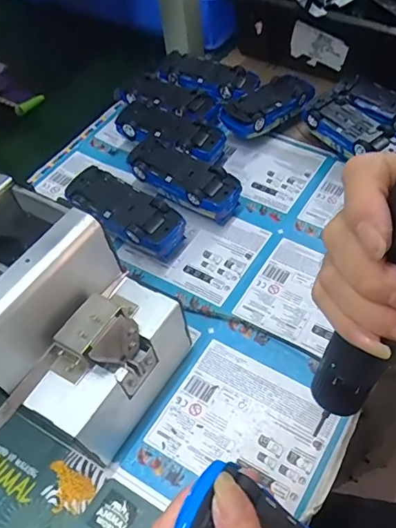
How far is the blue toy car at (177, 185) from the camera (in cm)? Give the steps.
Opposite edges: (129, 153), (238, 205)
Physical size ≈ 13.4 cm
Apparent size = sqrt((238 - 129)^2 + (205 - 153)^2) = 121 px
Focal length ≈ 460 px
Depth = focal length * physical size / apparent size = 460 * 13.4 / 121 = 50.9 cm
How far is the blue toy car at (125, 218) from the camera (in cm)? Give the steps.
Opposite edges: (69, 183), (182, 241)
Physical size ≈ 13.4 cm
Apparent size = sqrt((182 - 69)^2 + (241 - 183)^2) = 127 px
Depth = focal length * physical size / apparent size = 460 * 13.4 / 127 = 48.5 cm
